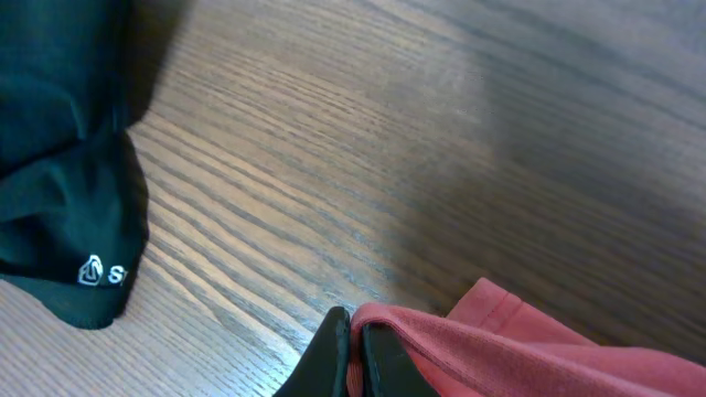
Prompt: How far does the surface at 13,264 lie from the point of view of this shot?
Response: 18.0 centimeters

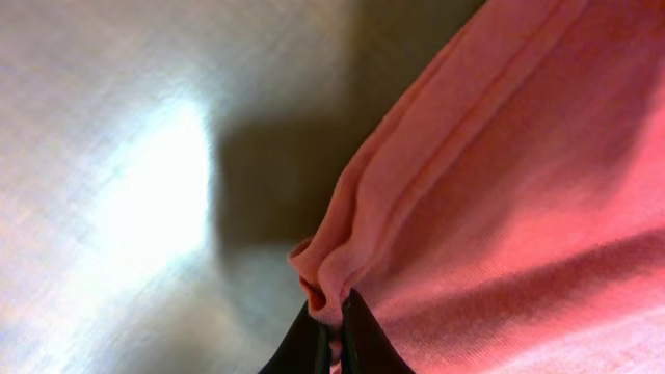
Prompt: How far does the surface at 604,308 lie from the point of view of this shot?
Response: 11.7 centimeters

